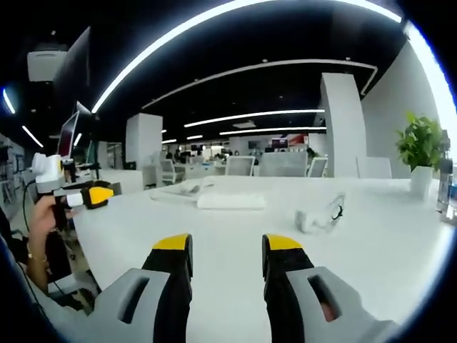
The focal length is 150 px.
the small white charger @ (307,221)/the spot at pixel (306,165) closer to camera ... The small white charger @ (307,221).
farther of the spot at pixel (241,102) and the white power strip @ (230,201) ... The spot at pixel (241,102).
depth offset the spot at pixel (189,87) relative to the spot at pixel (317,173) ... 1.57m.
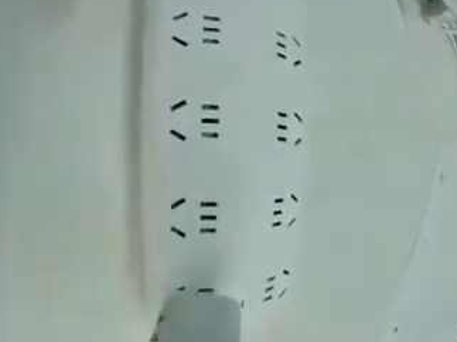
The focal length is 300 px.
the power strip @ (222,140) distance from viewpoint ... 0.14m.
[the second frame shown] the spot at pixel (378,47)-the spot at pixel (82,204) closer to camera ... The spot at pixel (82,204).
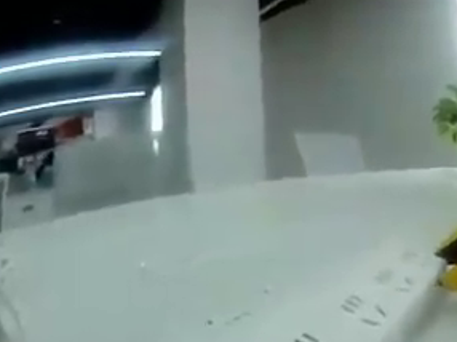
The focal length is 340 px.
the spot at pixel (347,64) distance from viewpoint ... 2.74m.
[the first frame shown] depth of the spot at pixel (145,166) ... 4.21m.
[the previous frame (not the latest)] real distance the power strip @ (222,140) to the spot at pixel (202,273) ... 0.07m.
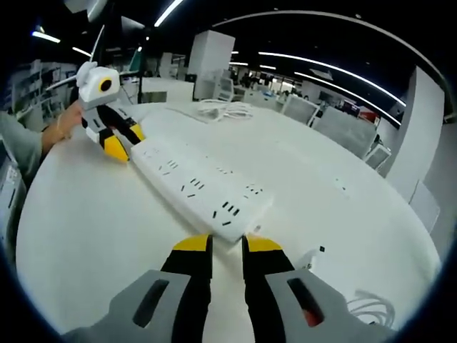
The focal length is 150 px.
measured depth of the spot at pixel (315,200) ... 0.22m.
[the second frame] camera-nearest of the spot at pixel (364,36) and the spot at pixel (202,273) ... The spot at pixel (202,273).
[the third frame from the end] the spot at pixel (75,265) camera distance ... 0.14m.
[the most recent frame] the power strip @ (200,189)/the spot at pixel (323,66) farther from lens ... The spot at pixel (323,66).
